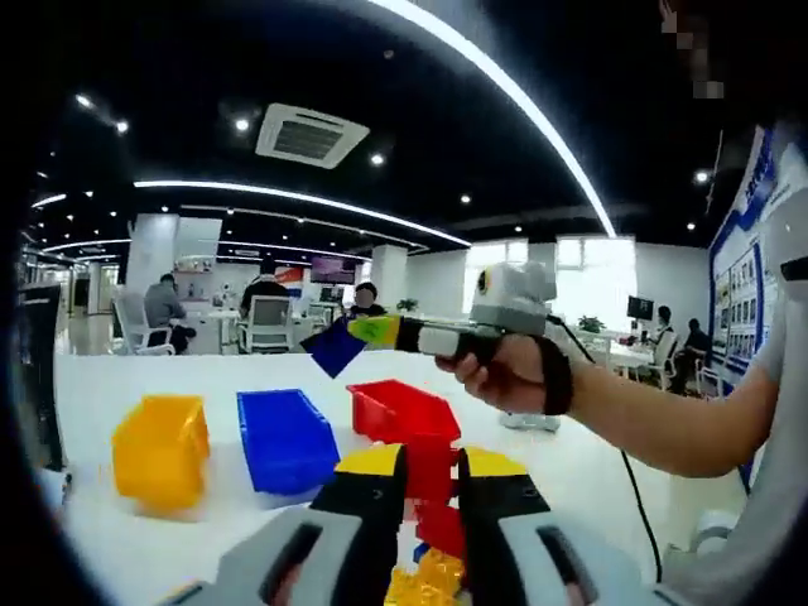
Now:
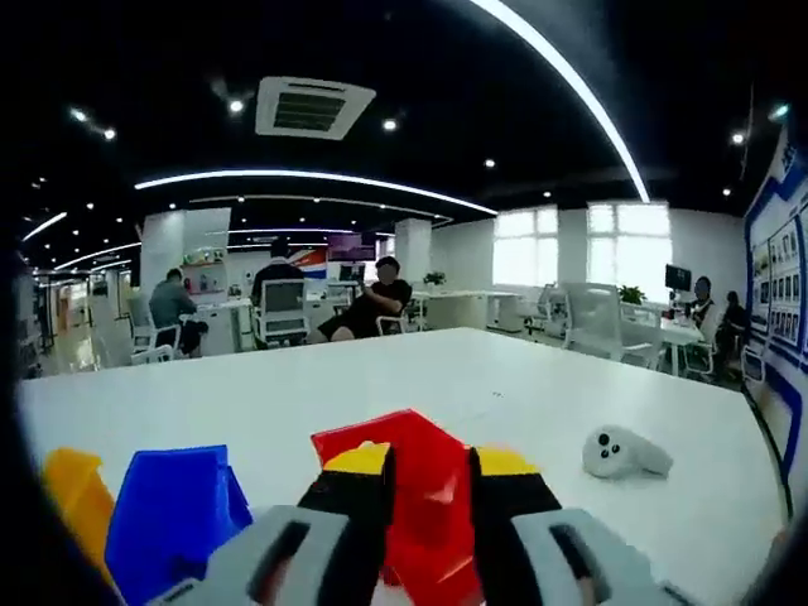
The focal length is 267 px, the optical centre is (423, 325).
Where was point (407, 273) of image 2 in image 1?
[382, 298]
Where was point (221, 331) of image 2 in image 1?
[208, 339]
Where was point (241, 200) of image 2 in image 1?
[230, 212]
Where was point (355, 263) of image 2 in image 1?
[335, 285]
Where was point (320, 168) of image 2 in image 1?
[308, 191]
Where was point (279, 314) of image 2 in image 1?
[265, 328]
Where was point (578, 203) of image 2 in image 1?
[548, 238]
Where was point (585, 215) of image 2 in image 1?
[553, 248]
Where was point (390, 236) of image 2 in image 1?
[367, 260]
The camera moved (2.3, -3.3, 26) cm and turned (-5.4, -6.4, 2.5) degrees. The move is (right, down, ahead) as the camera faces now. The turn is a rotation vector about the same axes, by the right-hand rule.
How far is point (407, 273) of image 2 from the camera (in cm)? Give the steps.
Same point in image 1: (382, 298)
Lens distortion: small
Corrected for the turn = (382, 298) rotated by (5.4, 6.4, -2.5) degrees = (410, 274)
Shift in x = 410 - 407 = 3 px, too small to triangulate
Estimated depth ≈ 569.6 cm
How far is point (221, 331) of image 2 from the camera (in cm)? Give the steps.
Same point in image 1: (208, 339)
Lens distortion: too large to triangulate
Estimated depth ≈ 224.1 cm
